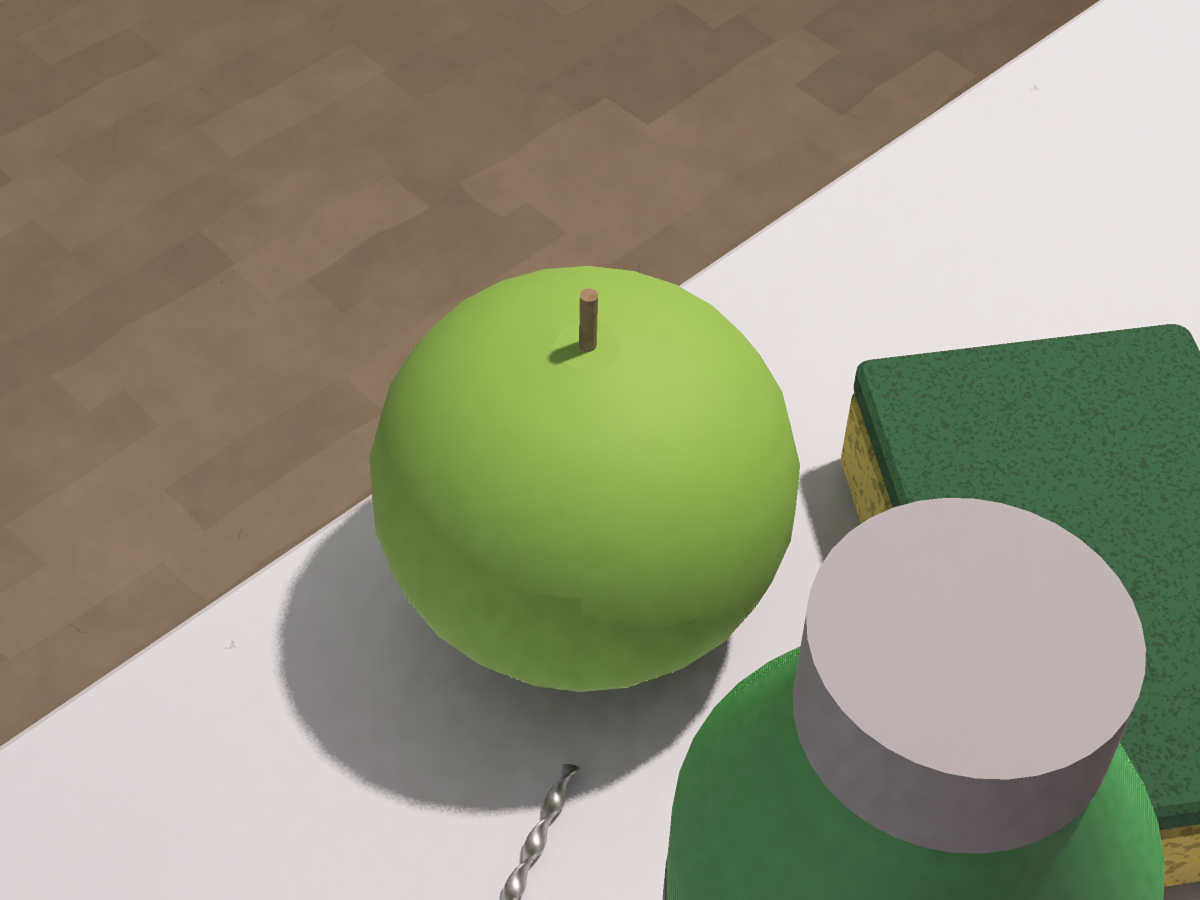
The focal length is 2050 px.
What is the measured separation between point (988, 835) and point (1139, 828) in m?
0.029

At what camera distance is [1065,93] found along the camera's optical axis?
411 millimetres

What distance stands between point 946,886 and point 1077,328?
20.2 cm

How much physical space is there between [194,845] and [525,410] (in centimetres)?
8.3

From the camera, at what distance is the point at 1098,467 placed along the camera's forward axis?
0.317 metres

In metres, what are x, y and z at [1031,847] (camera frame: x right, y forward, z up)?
(0.039, 0.186, -0.036)

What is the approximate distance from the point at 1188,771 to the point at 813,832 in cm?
11.2

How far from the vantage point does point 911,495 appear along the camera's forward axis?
1.026ft

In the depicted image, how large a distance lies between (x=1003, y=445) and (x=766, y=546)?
0.163 feet

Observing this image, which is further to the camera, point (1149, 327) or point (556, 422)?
point (1149, 327)

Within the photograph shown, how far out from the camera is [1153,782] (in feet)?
0.925

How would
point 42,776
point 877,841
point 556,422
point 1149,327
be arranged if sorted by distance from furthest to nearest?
point 1149,327, point 42,776, point 556,422, point 877,841

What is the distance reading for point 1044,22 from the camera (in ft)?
6.105

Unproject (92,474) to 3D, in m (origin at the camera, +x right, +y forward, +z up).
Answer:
(-0.374, 1.509, -0.018)

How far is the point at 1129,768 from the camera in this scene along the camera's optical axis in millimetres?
205

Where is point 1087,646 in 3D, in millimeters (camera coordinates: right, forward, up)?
(43, 181, -17)

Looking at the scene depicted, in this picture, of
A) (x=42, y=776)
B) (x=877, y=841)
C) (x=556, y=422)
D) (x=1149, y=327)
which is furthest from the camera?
(x=1149, y=327)

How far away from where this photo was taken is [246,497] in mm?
1498

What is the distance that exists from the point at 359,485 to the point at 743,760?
1321mm

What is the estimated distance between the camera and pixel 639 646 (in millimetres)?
288

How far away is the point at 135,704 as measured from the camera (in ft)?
1.036

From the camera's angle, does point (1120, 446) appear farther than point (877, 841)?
Yes
